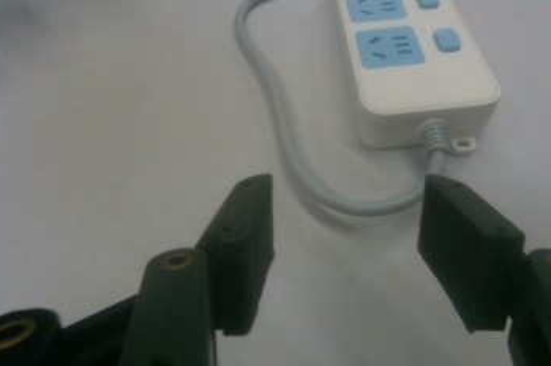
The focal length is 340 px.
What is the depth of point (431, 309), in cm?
14.3
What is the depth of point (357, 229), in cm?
16.5
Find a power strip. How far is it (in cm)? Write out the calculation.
Pixel: (420, 78)
Opposite edges: (349, 70), (490, 70)
Apparent size = 490 − 349 = 141 px
Real size ≈ 7.2 cm
Depth = focal length × real size / apparent size = 340 × 7.2 / 141 = 17.4 cm
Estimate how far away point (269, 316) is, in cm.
14.6
